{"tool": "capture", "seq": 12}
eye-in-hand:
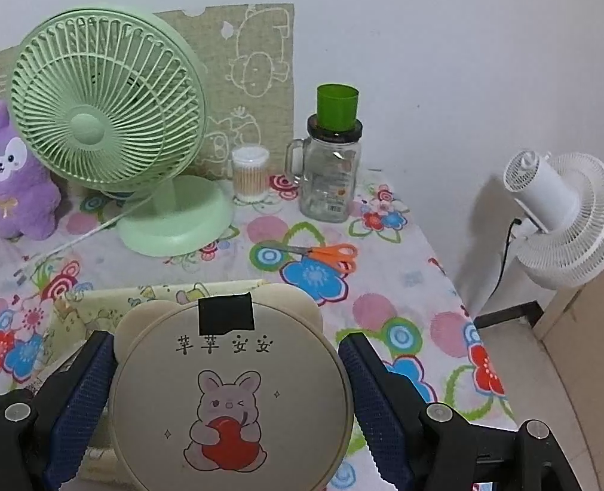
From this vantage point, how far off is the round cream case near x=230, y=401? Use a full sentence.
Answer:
Looking through the camera, the round cream case near x=230, y=401 is about 10.0 centimeters away.
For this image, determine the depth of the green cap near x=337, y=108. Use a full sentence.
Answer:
As far as I can tell, the green cap near x=337, y=108 is 42.2 centimeters from the camera.
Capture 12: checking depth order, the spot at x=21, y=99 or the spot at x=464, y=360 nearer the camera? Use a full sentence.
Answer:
Measured from the camera, the closer of the spot at x=21, y=99 and the spot at x=464, y=360 is the spot at x=21, y=99.
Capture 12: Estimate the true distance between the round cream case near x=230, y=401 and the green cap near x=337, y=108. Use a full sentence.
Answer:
The green cap near x=337, y=108 lies at a distance from the round cream case near x=230, y=401 of about 39.0 centimeters.
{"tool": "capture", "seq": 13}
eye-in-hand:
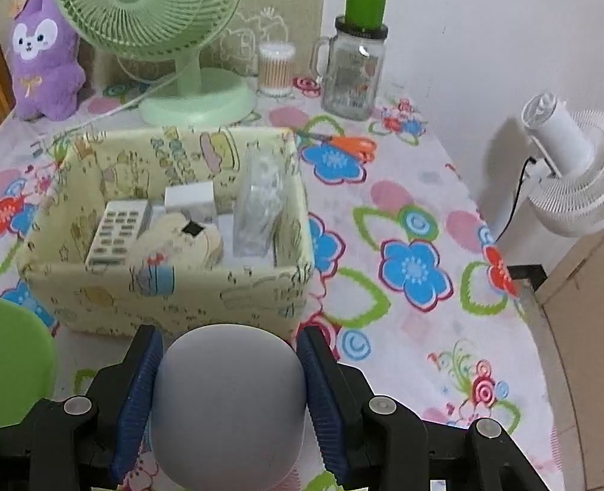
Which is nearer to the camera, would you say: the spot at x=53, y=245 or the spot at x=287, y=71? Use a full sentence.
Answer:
Of the spot at x=53, y=245 and the spot at x=287, y=71, the lower depth value goes to the spot at x=53, y=245.
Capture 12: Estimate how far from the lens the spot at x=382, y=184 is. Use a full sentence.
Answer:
The range from the camera to the spot at x=382, y=184 is 61.6 centimeters.
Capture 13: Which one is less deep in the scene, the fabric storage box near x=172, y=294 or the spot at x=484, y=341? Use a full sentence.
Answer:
Comparing the fabric storage box near x=172, y=294 with the spot at x=484, y=341, the nearer to the camera is the fabric storage box near x=172, y=294.
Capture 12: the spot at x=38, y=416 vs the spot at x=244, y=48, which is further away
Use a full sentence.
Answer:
Between the spot at x=38, y=416 and the spot at x=244, y=48, the greater distance from the camera belongs to the spot at x=244, y=48.
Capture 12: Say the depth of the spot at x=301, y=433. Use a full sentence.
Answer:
The camera's distance to the spot at x=301, y=433 comes out to 9.7 centimeters.
